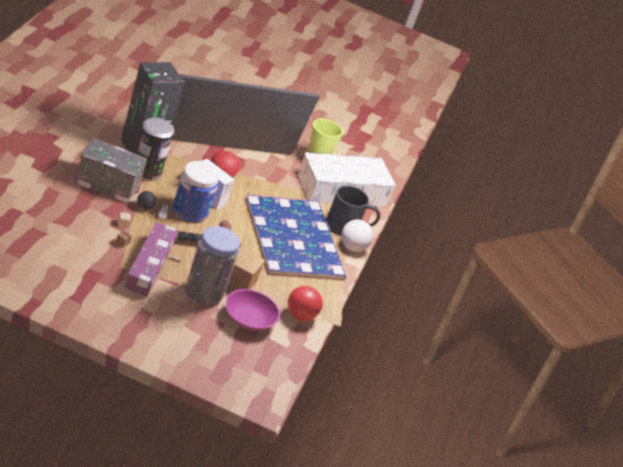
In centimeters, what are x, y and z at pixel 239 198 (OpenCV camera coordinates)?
(-15.4, -7.5, 280.0)

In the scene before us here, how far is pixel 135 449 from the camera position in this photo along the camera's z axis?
10.996 feet

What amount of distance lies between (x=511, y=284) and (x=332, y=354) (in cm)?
60.0

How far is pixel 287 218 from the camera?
9.104 feet

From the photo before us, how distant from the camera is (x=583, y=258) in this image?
12.520ft

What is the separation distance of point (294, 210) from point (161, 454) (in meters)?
0.910

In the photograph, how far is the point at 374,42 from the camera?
3547 mm

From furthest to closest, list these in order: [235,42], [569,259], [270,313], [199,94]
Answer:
1. [569,259]
2. [235,42]
3. [199,94]
4. [270,313]

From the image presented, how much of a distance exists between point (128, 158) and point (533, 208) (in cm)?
248.3

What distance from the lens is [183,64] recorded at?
316.3cm

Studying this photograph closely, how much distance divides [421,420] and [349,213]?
1177 mm

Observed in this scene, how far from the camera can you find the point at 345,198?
2827 mm

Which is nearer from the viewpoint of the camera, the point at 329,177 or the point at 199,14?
the point at 329,177

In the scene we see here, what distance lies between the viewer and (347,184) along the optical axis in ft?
9.391

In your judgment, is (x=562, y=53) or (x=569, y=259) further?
(x=562, y=53)

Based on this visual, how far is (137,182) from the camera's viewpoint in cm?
268.9

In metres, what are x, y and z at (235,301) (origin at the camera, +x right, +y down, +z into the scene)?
(-0.148, 0.131, 2.510)
